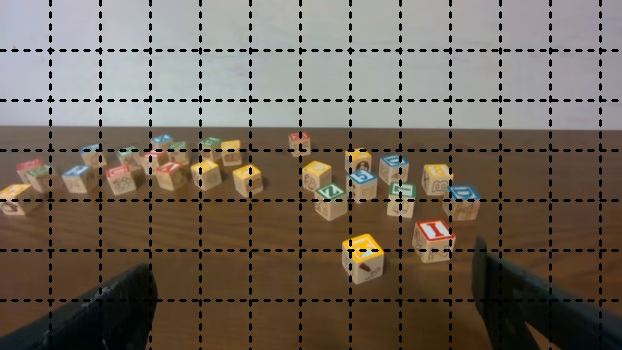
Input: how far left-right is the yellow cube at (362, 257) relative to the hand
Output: Right 5.0 cm
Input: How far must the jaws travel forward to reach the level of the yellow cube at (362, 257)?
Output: 16.1 cm
